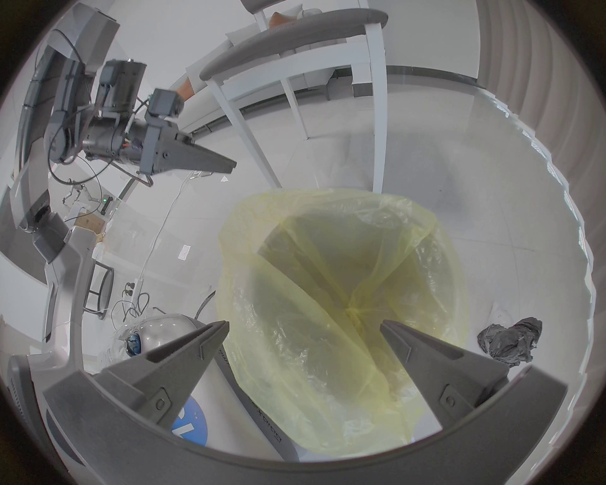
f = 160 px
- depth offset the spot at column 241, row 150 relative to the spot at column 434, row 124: 36.3 centimetres.
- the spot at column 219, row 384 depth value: 15.1 centimetres.
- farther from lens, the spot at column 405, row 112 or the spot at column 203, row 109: The spot at column 203, row 109.
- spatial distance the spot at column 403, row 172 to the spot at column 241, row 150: 90.7 centimetres.
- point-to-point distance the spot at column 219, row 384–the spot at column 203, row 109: 186.6 centimetres.
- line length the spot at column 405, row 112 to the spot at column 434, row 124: 17.8 centimetres.
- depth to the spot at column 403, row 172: 47.0 centimetres.
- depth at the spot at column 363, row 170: 52.3 centimetres.
